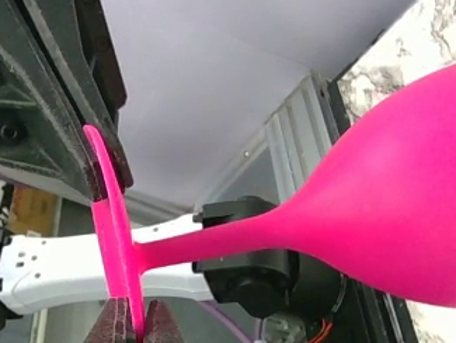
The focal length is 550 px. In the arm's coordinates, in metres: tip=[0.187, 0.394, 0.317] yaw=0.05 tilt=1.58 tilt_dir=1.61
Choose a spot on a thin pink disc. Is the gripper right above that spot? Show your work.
Thin pink disc: pixel (108, 212)
Where the gripper would land: right of the picture
Offset right in the picture ≈ 0.010 m, ignoring height (the point only appears left of the landing spot because of the viewpoint)
Offset up in the picture ≈ 0.020 m
Picture right, in the arm's axes = (cos(yaw), sin(yaw)) = (cos(0.05), sin(0.05)) = (0.999, 0.050)
Picture up, in the arm's axes = (-sin(yaw), cos(yaw)) = (-0.050, 0.999)
Move = offset right · picture right + offset up · picture up = 0.010 · (0.999, 0.050) + 0.020 · (-0.050, 0.999) = (0.009, 0.020) m
New position = tip + move = (0.187, 0.394) + (0.009, 0.020) = (0.196, 0.414) m
Length of the move = √(0.009² + 0.020²) = 0.022 m
Lined up (within 0.02 m)? 0.022 ≥ 0.02, so no
